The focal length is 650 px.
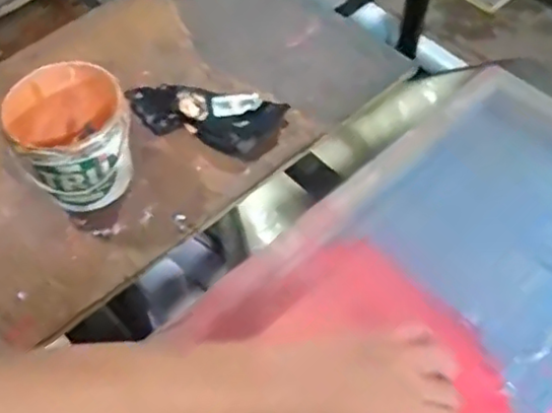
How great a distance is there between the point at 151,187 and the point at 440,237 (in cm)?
32.7

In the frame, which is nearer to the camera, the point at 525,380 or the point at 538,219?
the point at 525,380

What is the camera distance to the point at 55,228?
72.3 cm

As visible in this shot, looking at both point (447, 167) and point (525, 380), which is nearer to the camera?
point (525, 380)

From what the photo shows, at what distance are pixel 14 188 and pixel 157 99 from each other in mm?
206

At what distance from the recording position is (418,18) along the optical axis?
1.814 metres

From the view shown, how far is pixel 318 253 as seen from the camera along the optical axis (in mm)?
676

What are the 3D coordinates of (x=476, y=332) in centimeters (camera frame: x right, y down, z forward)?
(19.1, 12.0, 65.4)

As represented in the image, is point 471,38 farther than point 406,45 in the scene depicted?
Yes

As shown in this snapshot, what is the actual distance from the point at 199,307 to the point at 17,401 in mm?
282

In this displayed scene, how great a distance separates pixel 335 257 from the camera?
677 mm

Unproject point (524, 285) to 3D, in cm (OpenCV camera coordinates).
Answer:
(24.7, 7.8, 68.4)

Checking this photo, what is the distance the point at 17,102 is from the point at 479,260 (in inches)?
20.45

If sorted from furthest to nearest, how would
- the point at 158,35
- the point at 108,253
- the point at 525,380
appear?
1. the point at 158,35
2. the point at 108,253
3. the point at 525,380

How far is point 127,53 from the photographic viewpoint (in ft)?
2.805

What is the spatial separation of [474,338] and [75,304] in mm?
401

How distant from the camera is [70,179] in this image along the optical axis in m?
0.677

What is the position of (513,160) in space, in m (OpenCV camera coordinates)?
(0.262, -0.052, 0.744)

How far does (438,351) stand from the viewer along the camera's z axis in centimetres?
49.9

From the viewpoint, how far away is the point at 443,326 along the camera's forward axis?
25.67 inches

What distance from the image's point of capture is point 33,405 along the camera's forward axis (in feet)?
1.232

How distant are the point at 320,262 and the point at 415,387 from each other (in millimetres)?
207

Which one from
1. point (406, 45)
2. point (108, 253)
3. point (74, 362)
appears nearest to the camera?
point (74, 362)
